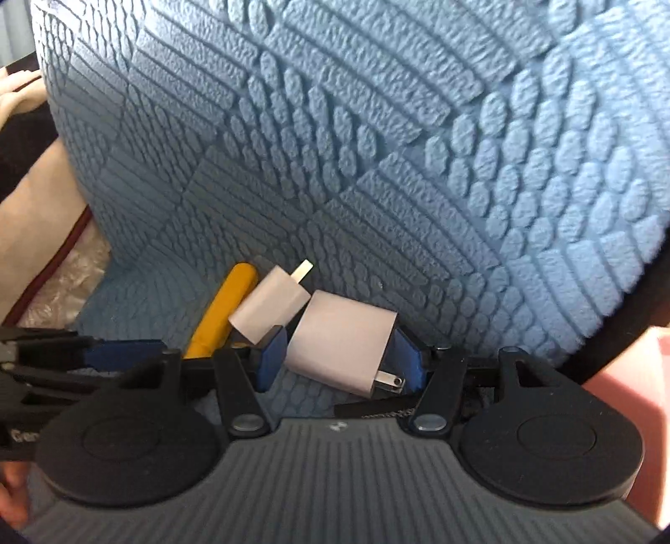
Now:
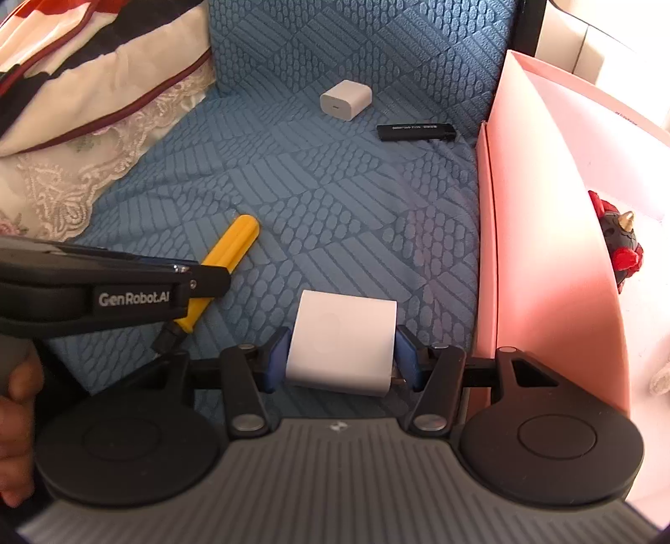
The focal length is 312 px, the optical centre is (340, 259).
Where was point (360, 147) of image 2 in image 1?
hidden
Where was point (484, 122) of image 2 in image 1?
hidden
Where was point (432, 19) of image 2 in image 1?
[467, 183]
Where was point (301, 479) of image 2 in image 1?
on the gripper
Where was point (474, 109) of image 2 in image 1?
hidden
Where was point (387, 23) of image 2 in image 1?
[348, 184]
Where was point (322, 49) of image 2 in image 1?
[231, 226]
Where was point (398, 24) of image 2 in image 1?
[373, 190]
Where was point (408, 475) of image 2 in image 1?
on the gripper
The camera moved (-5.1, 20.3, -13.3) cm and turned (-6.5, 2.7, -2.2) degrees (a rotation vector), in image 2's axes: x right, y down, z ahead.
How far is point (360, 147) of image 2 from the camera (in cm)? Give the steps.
In image 1: hidden, so can't triangulate
Depth by eye ≈ 29.1 cm
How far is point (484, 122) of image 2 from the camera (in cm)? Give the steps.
In image 1: hidden, so can't triangulate
Depth by eye ≈ 27.5 cm
